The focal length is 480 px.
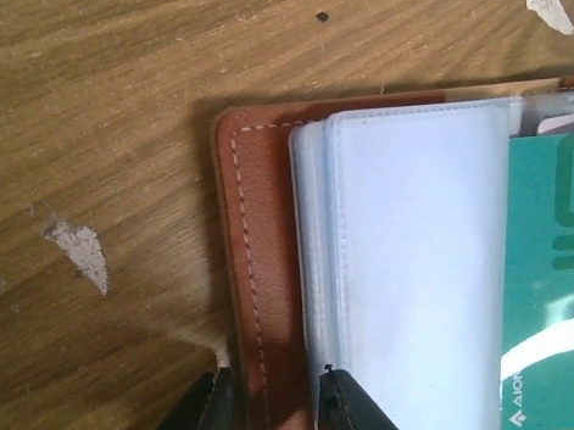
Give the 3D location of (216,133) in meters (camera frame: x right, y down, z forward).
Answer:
(-0.013, -0.015, 0.088)

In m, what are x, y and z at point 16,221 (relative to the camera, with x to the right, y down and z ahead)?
(-0.044, 0.001, 0.075)

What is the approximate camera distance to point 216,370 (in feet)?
0.31

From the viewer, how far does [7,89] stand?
0.240ft

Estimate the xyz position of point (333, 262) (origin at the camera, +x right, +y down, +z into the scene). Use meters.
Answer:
(0.009, 0.009, 0.093)

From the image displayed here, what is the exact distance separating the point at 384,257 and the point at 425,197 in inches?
0.61

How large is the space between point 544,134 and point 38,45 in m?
0.11

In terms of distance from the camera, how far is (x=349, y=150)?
90 millimetres

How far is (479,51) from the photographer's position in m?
0.12

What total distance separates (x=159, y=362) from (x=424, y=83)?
8.6cm

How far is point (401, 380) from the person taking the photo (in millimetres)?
106

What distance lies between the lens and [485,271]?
114 mm

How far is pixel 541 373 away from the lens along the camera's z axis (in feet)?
0.41

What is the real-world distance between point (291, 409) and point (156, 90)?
69 millimetres

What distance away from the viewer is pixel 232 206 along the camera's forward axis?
0.09 meters

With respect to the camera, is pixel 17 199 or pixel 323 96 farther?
pixel 323 96

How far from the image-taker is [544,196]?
0.382ft

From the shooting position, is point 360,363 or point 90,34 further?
point 360,363

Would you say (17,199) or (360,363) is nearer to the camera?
(17,199)

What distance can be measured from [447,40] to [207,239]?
7.6cm

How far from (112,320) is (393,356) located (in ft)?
0.19
